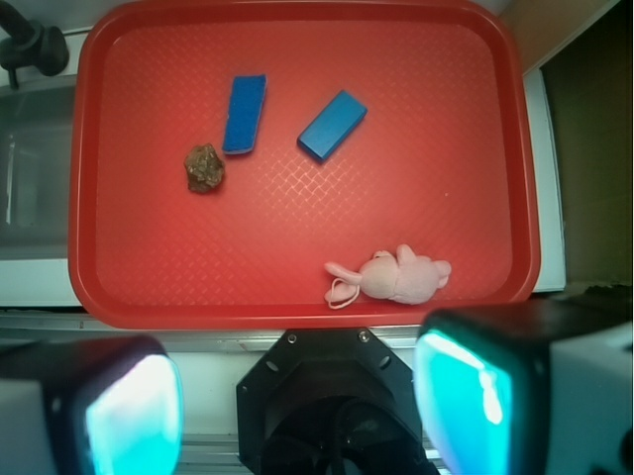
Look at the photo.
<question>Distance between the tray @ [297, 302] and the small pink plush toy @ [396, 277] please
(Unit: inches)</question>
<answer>About 3.4 inches, straight-line.</answer>
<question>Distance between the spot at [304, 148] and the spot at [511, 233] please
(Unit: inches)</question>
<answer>About 8.0 inches, straight-line.</answer>
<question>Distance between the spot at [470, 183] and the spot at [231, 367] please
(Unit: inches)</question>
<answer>About 10.7 inches, straight-line.</answer>
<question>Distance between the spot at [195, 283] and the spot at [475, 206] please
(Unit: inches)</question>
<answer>About 10.2 inches, straight-line.</answer>
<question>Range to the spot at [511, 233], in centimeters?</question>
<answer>Its depth is about 29.1 centimeters.</answer>
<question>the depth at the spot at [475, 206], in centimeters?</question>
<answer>Looks like 29.3 centimeters.</answer>
